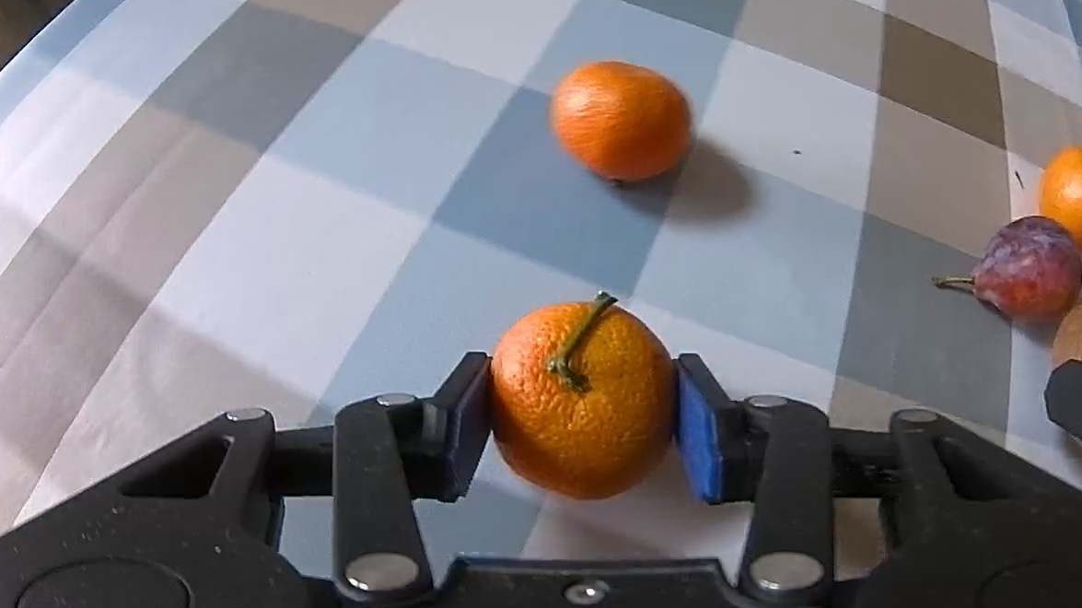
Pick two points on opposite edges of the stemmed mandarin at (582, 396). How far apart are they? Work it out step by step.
True size ≈ 4.1 cm
Opposite edges: (576, 302), (589, 500)
Size in the image = √((589 − 576)² + (500 − 302)²) = 198 px
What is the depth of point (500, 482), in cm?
16.2
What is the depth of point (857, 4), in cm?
30.2
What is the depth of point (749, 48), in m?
0.269
